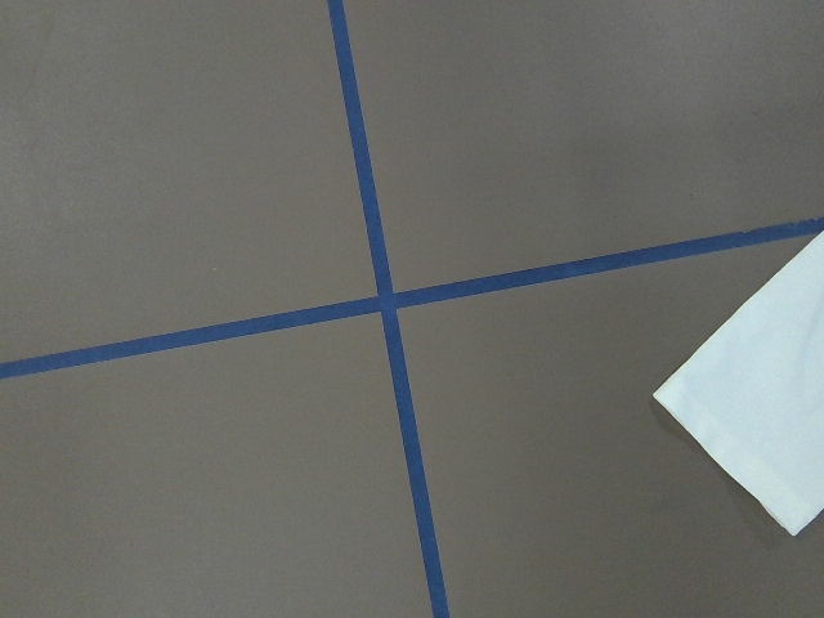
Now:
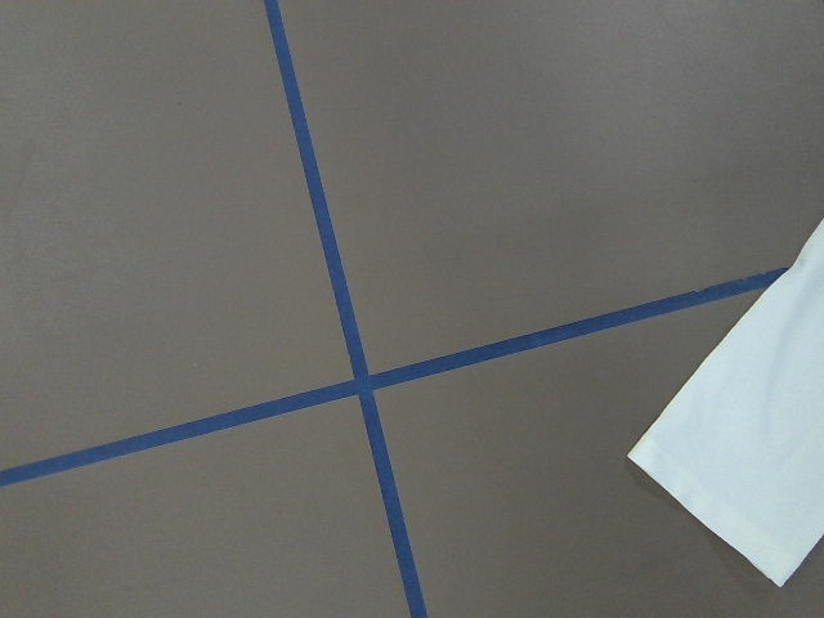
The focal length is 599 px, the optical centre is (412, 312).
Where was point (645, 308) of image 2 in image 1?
[688, 245]
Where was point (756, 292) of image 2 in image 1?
[805, 239]
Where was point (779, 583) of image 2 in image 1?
[793, 532]
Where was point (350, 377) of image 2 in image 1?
[374, 294]
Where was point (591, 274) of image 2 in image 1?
[635, 205]
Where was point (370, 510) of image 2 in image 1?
[385, 428]
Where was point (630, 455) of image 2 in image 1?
[656, 394]
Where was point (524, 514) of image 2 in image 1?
[542, 445]
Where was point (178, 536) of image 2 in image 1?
[189, 439]
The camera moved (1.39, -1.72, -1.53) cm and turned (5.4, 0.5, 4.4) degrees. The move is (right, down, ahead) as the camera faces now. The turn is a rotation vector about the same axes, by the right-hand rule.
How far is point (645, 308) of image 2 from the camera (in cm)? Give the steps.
Same point in image 1: (688, 245)
Lens distortion: small
Corrected for the turn = (688, 245) rotated by (-5.4, -0.5, -4.4) degrees = (676, 281)
Disparity in x = 676 - 645 = 31 px
Pixels from centre = 676 - 412 = 264 px
Depth = (focal length · move right - pixels from centre · move ahead) / disparity = (599 · 1.39 - 264 · (-1.53)) / 31 = (832.61 - (-403.92)) / 31 = 1236.53 / 31 = 39.9 cm
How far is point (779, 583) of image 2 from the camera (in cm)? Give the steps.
Same point in image 1: (793, 532)
Lens distortion: small
Corrected for the turn = (793, 532) rotated by (-5.4, -0.5, -4.4) degrees = (818, 566)
Disparity in x = 818 - 779 = 39 px
Pixels from centre = 818 - 412 = 406 px
Depth = (focal length · move right - pixels from centre · move ahead) / disparity = (599 · 1.39 - 406 · (-1.53)) / 39 = (832.61 - (-621.18)) / 39 = 1453.79 / 39 = 37.3 cm
